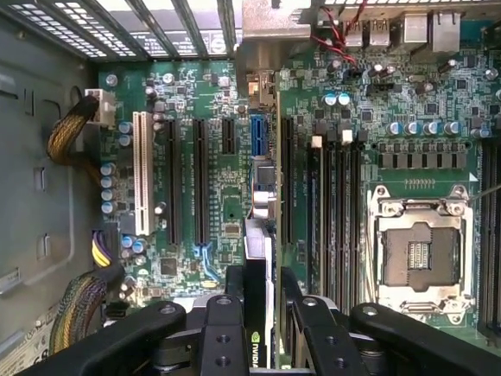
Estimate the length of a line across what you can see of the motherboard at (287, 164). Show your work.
Real size: about 27.9 cm
Endpoints: (101, 145), (492, 185)
Apparent size = sqrt((492 - 101)^2 + (185 - 145)^2) = 393 px
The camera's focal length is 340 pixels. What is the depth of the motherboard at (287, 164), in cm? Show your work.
Depth = focal length * real size / apparent size = 340 * 27.9 / 393 = 24.1 cm
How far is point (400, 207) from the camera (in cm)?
24.1
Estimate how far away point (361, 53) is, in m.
0.234
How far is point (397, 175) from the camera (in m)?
0.241
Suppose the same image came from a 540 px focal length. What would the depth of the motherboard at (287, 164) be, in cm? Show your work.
Depth = focal length * real size / apparent size = 540 * 27.9 / 393 = 38.3 cm
